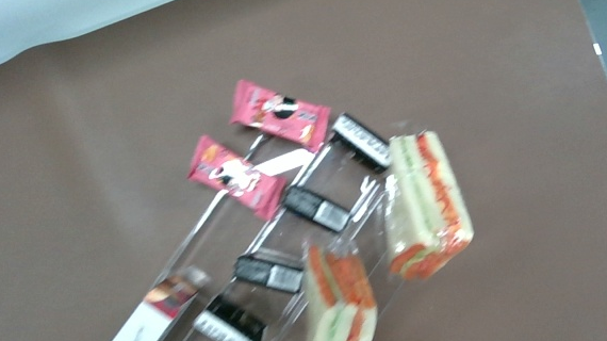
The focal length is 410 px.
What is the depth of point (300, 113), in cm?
50.8
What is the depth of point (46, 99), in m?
0.55
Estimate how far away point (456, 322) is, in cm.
58.9
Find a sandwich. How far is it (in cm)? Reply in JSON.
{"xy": [430, 229], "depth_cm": 33.3}
